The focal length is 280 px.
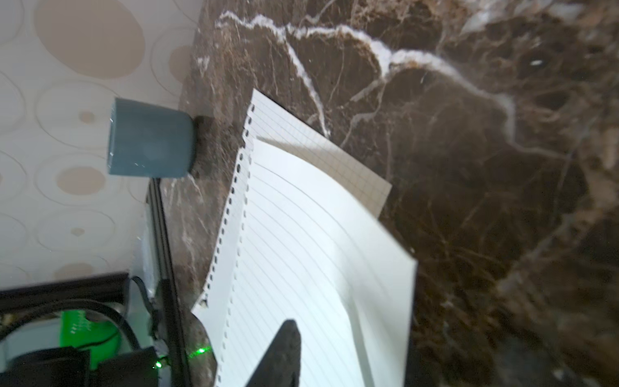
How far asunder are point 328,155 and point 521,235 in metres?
0.090

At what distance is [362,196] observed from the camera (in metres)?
0.123

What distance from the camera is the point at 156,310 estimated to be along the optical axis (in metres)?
0.374

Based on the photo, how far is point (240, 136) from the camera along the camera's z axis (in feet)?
0.757

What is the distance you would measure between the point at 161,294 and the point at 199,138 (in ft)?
0.625

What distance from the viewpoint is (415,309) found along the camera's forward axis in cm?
10.1

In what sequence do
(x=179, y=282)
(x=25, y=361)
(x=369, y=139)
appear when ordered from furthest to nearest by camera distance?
(x=179, y=282), (x=25, y=361), (x=369, y=139)

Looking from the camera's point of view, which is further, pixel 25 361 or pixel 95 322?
pixel 95 322

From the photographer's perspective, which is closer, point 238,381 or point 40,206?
point 238,381

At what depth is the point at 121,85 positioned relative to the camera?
41.7 cm

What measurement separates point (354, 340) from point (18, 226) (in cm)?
60.3

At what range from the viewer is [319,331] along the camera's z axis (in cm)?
14.2

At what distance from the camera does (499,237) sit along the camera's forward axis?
79 mm

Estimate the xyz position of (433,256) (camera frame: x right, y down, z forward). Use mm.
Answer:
(45, 21, 95)

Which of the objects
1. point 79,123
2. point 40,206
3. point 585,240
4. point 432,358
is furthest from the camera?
point 40,206

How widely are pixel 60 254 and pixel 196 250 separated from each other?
0.414 metres

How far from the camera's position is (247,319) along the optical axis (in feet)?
0.684

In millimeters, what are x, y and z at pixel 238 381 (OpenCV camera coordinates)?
(-50, 126, 215)

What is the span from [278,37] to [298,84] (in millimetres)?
48

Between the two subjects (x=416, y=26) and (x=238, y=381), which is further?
(x=238, y=381)

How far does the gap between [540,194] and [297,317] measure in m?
0.129

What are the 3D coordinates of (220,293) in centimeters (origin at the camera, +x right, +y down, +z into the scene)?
(-7.4, 7.8, 25.1)

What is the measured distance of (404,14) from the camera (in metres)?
0.107
